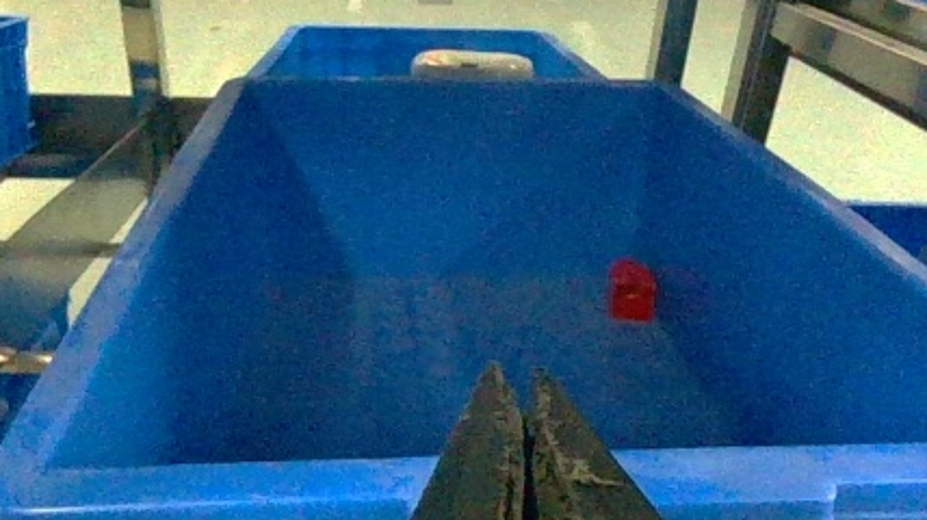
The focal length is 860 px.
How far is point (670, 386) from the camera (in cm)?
59.0
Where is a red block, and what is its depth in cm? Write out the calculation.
Position in the image: (633, 291)
Edges: (633, 258), (633, 321)
Span in the image = 321 - 258 = 63 px
Actual span ≈ 5.2 cm
Distance = focal length × actual span / span in the image = 860 × 5.2 / 63 = 71.0 cm
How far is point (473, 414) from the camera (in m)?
0.085
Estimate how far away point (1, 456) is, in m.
0.243
